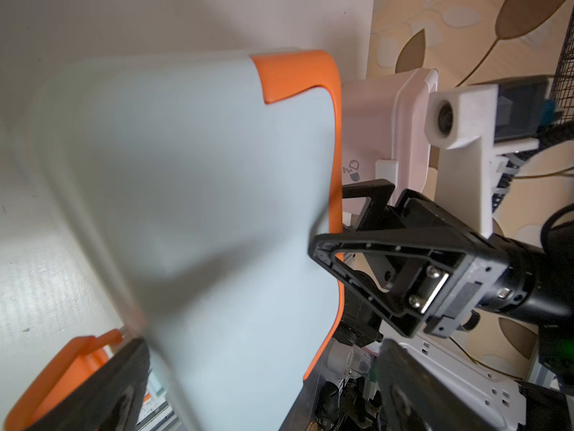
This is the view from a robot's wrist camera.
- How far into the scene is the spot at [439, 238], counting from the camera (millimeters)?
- approximately 153 mm
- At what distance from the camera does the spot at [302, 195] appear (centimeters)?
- approximately 14.7 cm
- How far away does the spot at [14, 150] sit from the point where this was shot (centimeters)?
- approximately 13.5 cm
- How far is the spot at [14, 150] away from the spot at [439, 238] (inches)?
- approximately 10.5 in
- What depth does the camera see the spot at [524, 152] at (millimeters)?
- approximately 170 mm
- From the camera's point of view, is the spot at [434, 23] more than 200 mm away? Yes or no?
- yes
